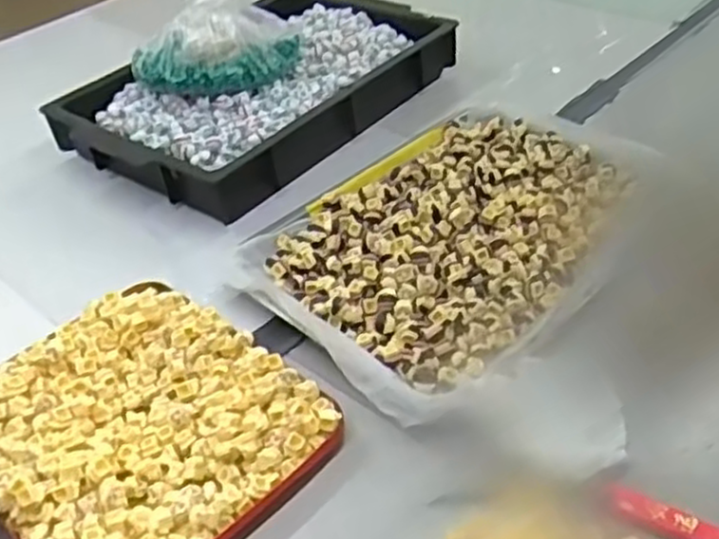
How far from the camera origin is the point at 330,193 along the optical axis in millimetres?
706

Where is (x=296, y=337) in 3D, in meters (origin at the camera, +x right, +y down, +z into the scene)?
(-0.048, 0.052, 0.588)

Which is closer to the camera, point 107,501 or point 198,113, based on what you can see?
point 107,501

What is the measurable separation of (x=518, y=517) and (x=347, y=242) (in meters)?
0.28

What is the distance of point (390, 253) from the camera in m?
0.62

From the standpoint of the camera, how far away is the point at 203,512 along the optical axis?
45.1 centimetres

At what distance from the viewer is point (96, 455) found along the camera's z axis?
19.54 inches

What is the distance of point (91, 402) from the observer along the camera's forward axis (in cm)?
52.5

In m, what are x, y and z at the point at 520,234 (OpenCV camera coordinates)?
(0.134, -0.029, 0.632)

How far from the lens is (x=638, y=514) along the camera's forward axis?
0.44 metres

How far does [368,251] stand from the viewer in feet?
2.07

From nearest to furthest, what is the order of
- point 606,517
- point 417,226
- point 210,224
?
point 606,517 < point 417,226 < point 210,224

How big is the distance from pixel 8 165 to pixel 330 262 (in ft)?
1.50

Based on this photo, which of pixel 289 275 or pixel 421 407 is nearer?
pixel 421 407

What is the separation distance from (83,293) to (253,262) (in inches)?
7.10

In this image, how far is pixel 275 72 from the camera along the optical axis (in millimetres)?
815

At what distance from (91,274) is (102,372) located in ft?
0.63

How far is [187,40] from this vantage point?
2.587ft

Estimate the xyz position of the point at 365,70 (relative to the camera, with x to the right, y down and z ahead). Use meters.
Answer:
(0.006, -0.213, 0.824)

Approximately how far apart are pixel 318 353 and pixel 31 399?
20.4 cm

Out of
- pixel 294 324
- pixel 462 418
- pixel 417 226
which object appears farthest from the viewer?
pixel 417 226

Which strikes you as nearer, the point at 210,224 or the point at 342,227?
the point at 342,227
